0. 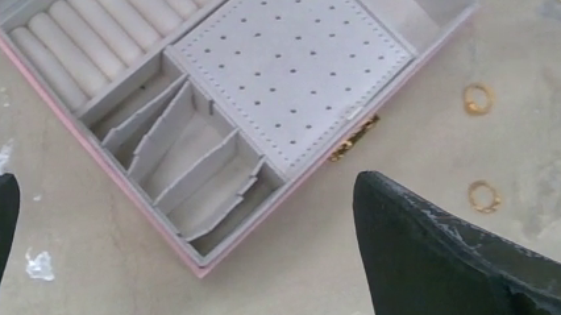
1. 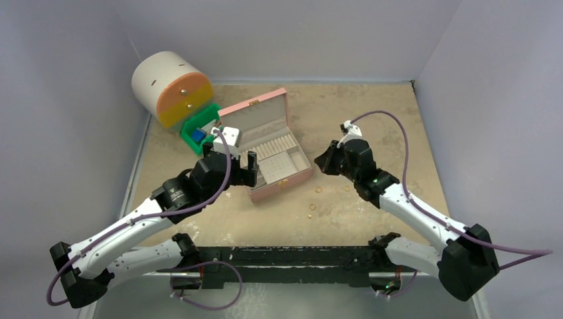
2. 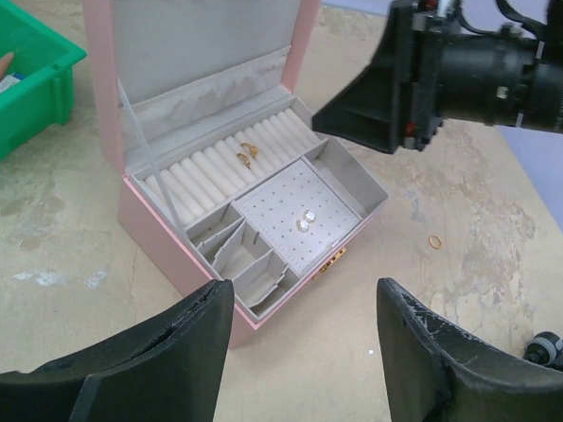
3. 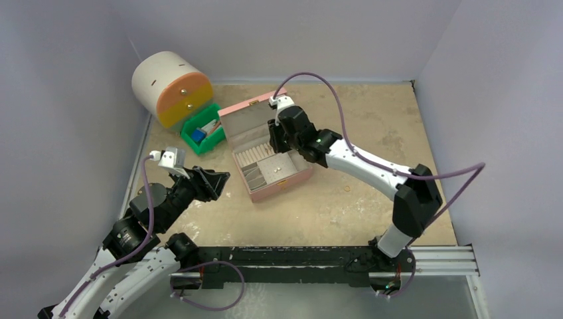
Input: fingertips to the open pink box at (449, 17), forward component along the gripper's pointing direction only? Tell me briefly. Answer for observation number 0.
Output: 192 millimeters forward.
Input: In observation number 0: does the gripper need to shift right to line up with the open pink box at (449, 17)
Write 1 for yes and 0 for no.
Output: 1
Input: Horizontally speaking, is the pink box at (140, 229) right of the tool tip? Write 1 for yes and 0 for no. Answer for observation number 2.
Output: 0
